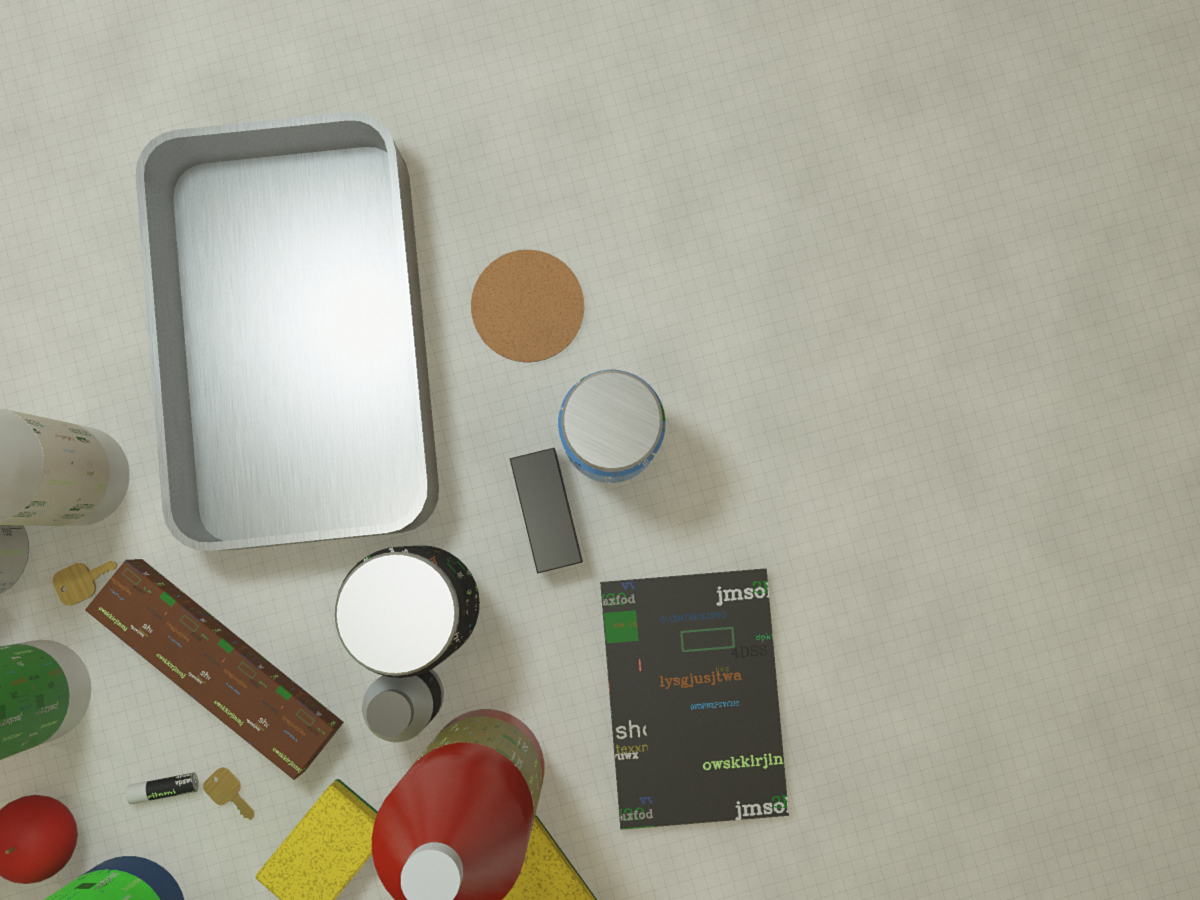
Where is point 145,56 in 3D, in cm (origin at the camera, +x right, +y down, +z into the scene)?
(-35.3, -30.6, 99.5)

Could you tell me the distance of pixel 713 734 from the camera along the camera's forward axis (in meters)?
0.951

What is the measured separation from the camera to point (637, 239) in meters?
0.985

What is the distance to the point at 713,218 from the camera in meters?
0.986

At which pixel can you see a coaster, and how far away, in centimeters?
(527, 305), 97.8 centimeters

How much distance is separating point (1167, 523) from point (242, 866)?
741 millimetres

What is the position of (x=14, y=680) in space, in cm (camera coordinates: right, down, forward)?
(-38.8, 15.3, 85.0)

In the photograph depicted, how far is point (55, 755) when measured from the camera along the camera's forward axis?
96.0 cm

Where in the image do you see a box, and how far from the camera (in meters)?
[214,666], 0.929 meters

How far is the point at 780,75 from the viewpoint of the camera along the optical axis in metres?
0.994

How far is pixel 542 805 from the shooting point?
957mm

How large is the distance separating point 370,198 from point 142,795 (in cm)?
47.7

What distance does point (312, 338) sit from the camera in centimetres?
97.7

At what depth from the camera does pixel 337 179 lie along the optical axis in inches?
38.80

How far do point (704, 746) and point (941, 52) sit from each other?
22.15 inches

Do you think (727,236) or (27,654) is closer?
(27,654)

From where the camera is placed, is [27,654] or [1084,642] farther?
[1084,642]

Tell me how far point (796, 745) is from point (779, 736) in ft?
0.061
